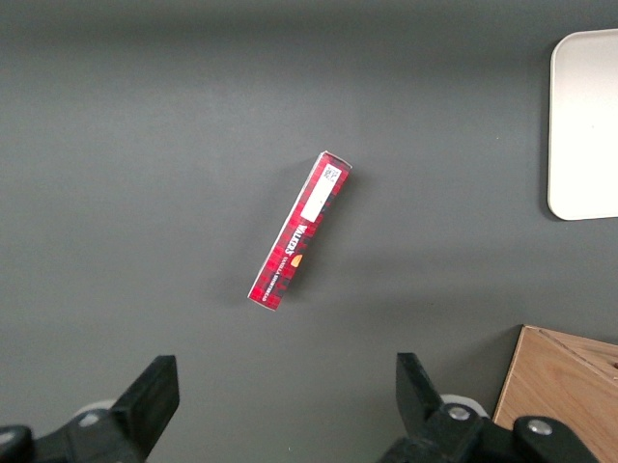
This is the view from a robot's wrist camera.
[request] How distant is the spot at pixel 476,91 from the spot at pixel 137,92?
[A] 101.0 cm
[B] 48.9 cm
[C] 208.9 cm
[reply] [B]
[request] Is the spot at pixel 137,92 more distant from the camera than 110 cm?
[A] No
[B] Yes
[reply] [A]
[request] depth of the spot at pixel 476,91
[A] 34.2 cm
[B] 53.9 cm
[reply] [B]
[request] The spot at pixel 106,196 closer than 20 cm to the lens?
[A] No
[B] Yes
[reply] [A]
